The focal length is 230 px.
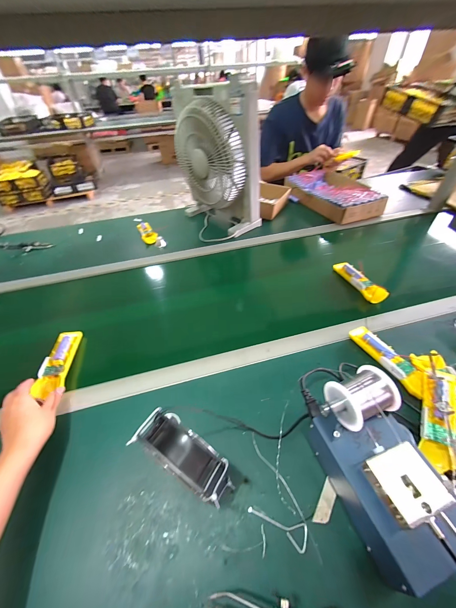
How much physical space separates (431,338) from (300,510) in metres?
0.443

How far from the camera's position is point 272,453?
1.237ft

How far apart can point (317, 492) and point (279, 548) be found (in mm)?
85

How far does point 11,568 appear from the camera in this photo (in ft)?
0.985

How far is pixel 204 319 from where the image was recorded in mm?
1294

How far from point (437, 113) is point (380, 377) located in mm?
2452

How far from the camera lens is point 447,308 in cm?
60.4

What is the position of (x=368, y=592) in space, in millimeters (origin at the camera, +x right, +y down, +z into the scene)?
(163, 335, 271)

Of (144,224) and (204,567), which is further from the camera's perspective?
(144,224)

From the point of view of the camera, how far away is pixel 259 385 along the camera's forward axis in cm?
46.9

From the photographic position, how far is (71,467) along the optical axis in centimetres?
37.8

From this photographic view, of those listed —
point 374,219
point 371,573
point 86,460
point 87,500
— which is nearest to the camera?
point 371,573

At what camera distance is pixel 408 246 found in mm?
1082

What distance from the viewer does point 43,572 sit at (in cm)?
29.7

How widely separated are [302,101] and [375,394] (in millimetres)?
1331

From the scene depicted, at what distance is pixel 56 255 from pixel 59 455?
0.694 m

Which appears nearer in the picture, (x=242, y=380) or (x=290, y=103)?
(x=242, y=380)

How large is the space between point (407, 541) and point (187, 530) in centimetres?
26.4

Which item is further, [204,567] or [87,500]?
[87,500]

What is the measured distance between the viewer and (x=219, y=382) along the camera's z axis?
1.561ft

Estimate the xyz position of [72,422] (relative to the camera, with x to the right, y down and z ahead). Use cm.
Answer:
(-28.0, 21.4, 42.1)

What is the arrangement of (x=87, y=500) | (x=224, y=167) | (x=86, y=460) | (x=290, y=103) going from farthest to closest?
(x=290, y=103), (x=224, y=167), (x=86, y=460), (x=87, y=500)

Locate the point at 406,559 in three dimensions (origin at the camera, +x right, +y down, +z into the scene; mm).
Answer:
(188, 268, 245)
